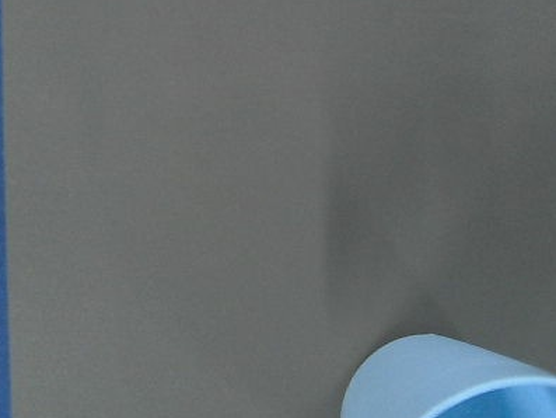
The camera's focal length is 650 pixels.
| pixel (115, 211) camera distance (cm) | 22.7 |
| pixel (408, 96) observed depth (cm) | 23.1 |
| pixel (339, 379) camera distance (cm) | 23.5 |
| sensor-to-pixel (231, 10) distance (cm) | 22.5 |
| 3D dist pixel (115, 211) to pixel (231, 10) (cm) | 8.1 |
